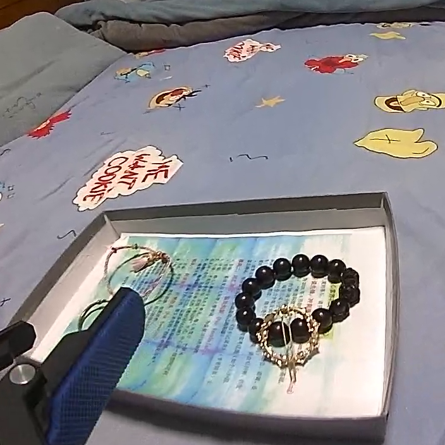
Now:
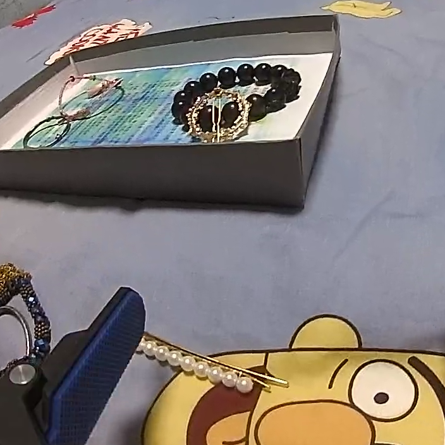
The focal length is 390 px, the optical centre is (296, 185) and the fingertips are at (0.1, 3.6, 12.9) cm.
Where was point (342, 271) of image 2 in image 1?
out of view
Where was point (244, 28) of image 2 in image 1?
[290, 204]
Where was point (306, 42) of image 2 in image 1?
[355, 218]
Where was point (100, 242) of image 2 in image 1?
out of view
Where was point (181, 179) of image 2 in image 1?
[274, 428]
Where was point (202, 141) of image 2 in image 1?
[277, 364]
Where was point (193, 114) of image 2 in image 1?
[262, 332]
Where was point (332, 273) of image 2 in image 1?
out of view
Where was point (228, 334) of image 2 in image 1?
out of view
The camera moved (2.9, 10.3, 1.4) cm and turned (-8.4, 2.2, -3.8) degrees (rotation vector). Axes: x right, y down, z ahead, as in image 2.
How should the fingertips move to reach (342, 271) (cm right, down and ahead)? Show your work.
Same point in image 1: out of view, so can't triangulate
Estimated depth ~ 14.3 cm
Right of the camera = (x - centre x) * depth / focal length = (342 - 296) * 14.3 / 390 = 1.7 cm
Down from the camera = (y - centre y) * depth / focal length = (271 - 185) * 14.3 / 390 = 3.2 cm
From the fingertips = (right, down, depth) - fingertips = (1.7, 3.2, 14.3) - (0.1, 3.6, 12.9) = (1.6, -0.4, 1.4) cm
If I closed now, would that point be between the fingertips? maybe
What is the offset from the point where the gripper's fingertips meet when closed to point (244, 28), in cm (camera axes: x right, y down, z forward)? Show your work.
Same point in image 1: (290, 204)
Lens distortion: too large to triangulate
Estimated depth ~ 31.6 cm
Right of the camera ~ -4.5 cm
Down from the camera ~ -13.5 cm
From the fingertips = (right, down, depth) - fingertips = (-4.5, -13.5, 31.6) - (0.1, 3.6, 12.9) = (-4.6, -17.1, 18.7) cm
If I closed now, would that point be between the fingertips? no
